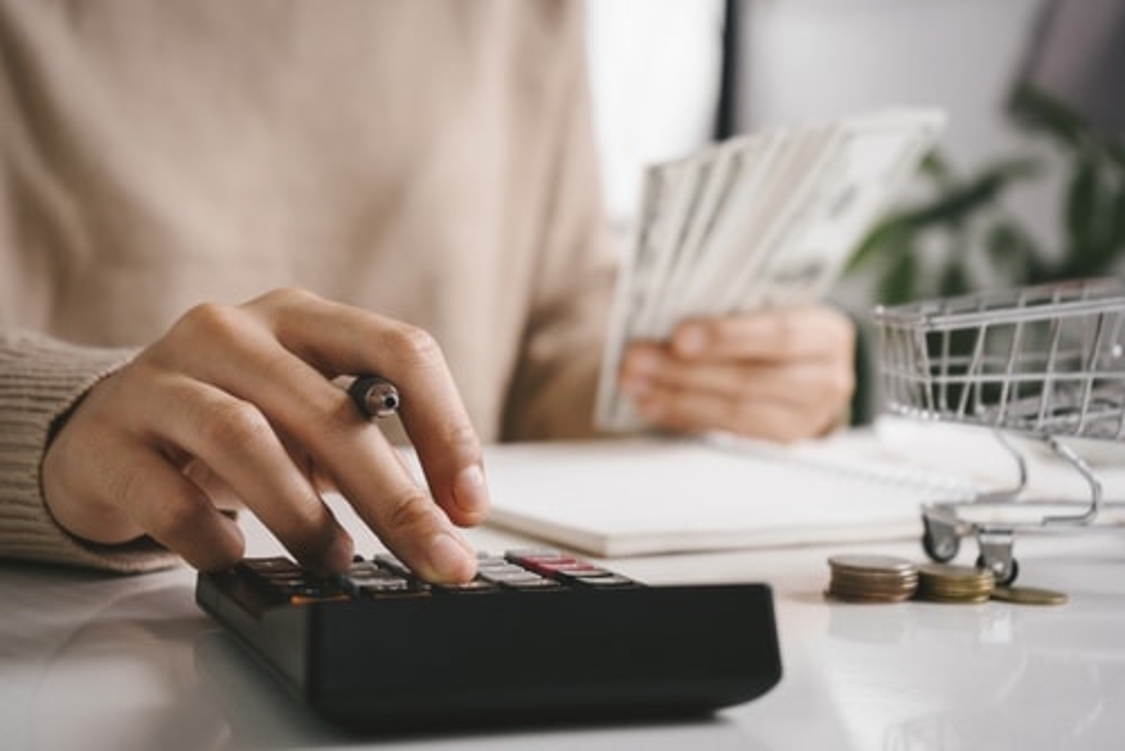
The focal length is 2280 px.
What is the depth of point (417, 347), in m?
0.70
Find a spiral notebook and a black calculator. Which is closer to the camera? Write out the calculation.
Spiral notebook: at (707, 495), depth ≈ 93.3 cm
Black calculator: at (498, 641), depth ≈ 59.6 cm
Depths: 59.6 < 93.3
Closer: black calculator
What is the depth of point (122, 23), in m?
1.24
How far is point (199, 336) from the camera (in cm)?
72.1
